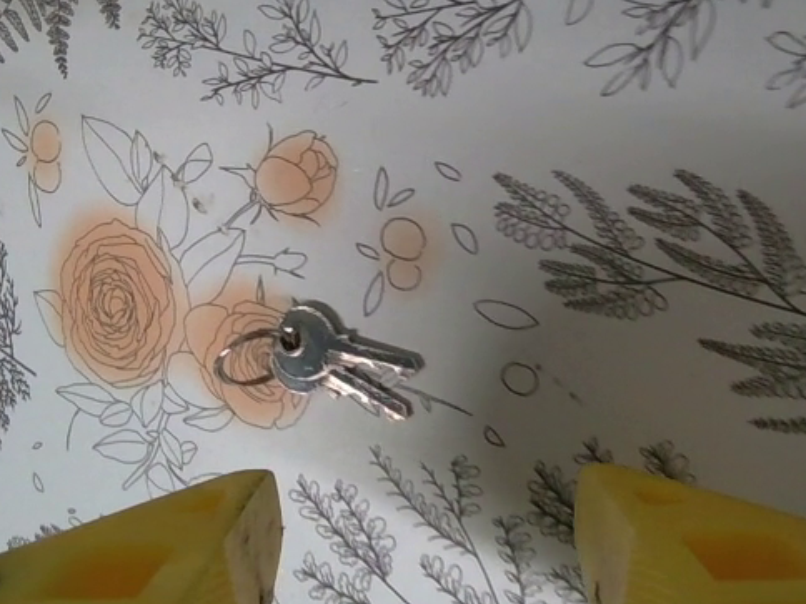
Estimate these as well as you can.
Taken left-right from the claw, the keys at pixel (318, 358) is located 0.8 inches left.
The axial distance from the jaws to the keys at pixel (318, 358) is 1.5 inches.
